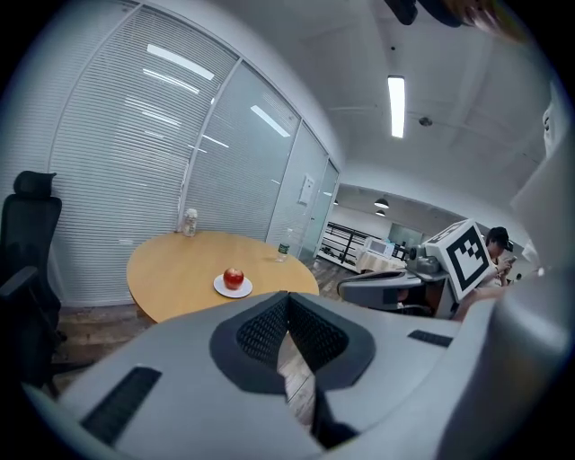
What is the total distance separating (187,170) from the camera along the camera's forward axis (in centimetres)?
80.4

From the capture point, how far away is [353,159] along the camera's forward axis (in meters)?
3.06

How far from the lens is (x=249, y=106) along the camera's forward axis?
954mm

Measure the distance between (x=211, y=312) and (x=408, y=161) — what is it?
4.00 metres

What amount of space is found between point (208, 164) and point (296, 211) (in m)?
1.43

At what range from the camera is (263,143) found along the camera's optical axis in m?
1.24

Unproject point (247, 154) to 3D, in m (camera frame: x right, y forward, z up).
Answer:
(-0.382, 1.147, 0.693)

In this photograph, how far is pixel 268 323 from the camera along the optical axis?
0.259 feet

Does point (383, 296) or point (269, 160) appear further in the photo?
point (269, 160)

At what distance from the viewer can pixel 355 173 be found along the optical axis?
3.03 meters

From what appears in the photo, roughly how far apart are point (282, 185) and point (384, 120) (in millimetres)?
2696

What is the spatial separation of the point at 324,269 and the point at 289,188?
1885 millimetres

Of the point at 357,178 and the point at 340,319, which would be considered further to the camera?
the point at 357,178

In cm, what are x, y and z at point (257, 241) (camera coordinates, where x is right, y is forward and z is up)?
(-26.2, 112.4, -10.3)

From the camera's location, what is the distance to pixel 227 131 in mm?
919

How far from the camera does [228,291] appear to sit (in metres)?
0.44

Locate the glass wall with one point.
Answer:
(170, 76)

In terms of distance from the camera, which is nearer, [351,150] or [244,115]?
[244,115]
